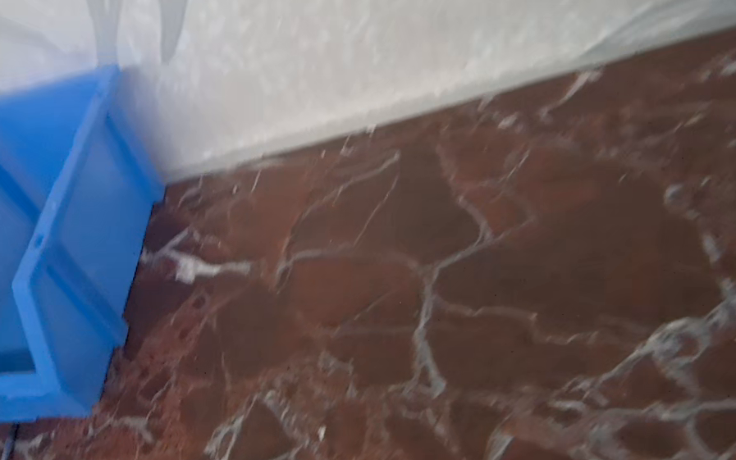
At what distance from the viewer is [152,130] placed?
48.9cm

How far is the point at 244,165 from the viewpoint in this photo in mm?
477

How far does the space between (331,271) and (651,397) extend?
0.618 ft

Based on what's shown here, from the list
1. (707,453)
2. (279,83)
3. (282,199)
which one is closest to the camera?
(707,453)

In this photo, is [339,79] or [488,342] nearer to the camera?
[488,342]

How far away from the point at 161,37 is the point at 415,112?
22.1 cm

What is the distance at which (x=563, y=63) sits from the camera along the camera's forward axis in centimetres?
48.4

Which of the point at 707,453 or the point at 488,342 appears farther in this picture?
the point at 488,342

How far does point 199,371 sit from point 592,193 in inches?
11.03

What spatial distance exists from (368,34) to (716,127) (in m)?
0.24

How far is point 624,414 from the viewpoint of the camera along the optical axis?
1.031 ft

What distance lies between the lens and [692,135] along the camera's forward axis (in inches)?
16.36

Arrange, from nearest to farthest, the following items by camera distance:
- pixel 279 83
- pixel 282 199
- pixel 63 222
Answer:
pixel 63 222, pixel 282 199, pixel 279 83

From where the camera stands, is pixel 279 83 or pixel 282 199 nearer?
pixel 282 199

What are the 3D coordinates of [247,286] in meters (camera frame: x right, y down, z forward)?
(-0.090, 0.039, 0.398)

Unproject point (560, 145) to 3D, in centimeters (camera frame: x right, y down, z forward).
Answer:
(12.9, -5.6, 43.0)

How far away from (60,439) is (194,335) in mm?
111

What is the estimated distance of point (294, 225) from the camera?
42.6 centimetres

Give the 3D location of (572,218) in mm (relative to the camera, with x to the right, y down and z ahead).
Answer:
(124, -7, 391)

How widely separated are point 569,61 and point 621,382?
257mm

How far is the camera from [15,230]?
44.8cm

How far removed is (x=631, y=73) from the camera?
1.509 feet

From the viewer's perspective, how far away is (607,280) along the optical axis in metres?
0.36
